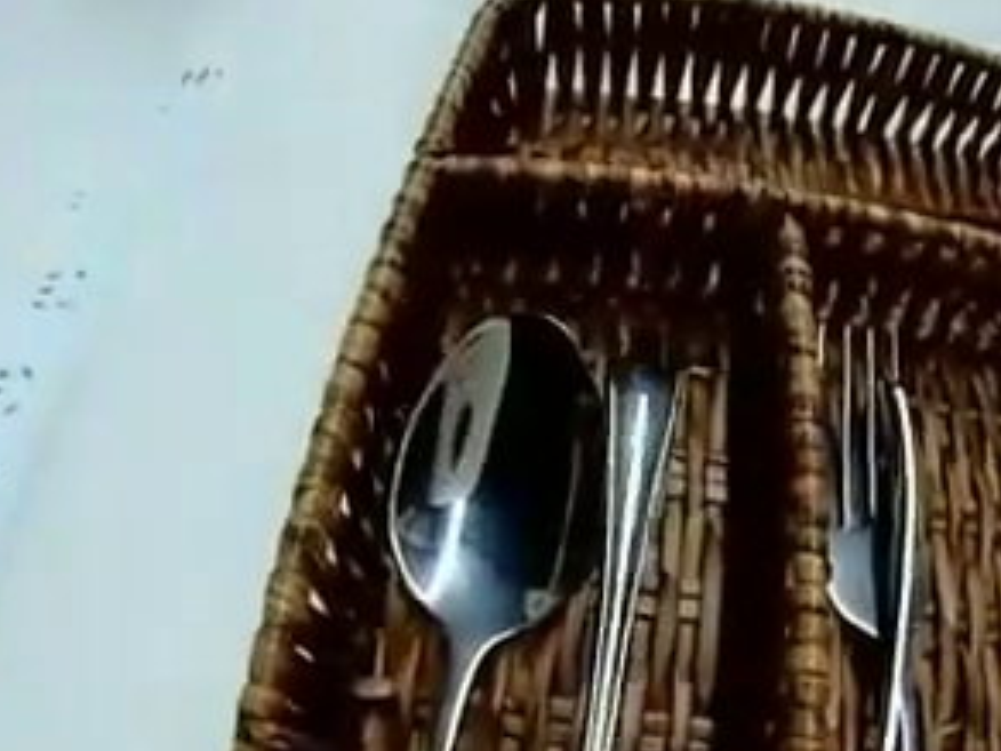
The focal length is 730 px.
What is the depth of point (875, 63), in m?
0.191
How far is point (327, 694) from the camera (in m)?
0.125
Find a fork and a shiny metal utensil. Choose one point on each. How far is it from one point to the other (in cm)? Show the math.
Fork: at (872, 426), depth ~ 15.8 cm
Shiny metal utensil: at (491, 485), depth ~ 14.6 cm
Offset across the image ~ 8.8 cm
Depth offset = 15.8 - 14.6 = 1.2 cm
Total distance = sqrt(offset across the image**2 + depth offset**2) = sqrt(8.8**2 + 1.2**2) = 8.9 cm
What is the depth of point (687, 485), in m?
0.161
